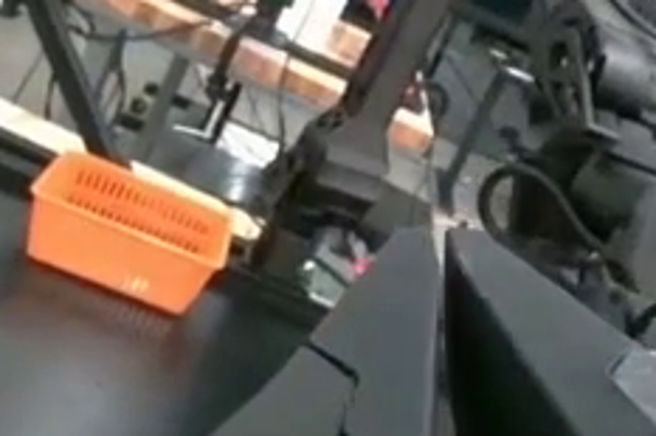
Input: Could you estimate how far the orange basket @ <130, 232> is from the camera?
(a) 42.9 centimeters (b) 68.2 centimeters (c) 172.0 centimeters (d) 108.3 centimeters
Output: b
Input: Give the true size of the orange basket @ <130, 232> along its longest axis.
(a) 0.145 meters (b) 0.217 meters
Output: a
